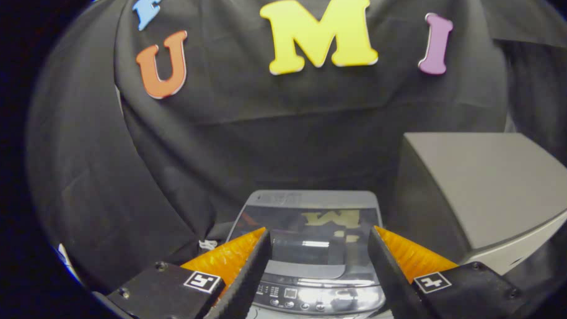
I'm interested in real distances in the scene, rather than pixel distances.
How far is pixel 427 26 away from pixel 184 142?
92.3 centimetres

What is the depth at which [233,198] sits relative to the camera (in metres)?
0.84

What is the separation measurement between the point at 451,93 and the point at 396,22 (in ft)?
1.04

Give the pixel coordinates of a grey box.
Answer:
(491, 194)

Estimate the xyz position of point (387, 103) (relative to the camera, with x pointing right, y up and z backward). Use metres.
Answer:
(0.296, 0.191, -0.515)

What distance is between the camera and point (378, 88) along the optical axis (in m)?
0.49

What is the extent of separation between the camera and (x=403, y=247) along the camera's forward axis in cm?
10.3

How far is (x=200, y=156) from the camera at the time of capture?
2.405 feet

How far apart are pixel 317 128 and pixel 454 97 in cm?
48.0

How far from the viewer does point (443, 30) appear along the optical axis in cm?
33.1

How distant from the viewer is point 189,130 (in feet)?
2.22

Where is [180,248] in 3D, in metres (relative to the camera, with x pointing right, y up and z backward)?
(-0.659, -0.602, -1.013)

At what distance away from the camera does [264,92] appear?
21.41 inches

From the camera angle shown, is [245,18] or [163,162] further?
[163,162]

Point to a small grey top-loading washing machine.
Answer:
(312, 238)

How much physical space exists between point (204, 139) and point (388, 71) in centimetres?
63.8

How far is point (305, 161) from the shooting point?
26.58 inches

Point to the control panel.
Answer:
(318, 294)
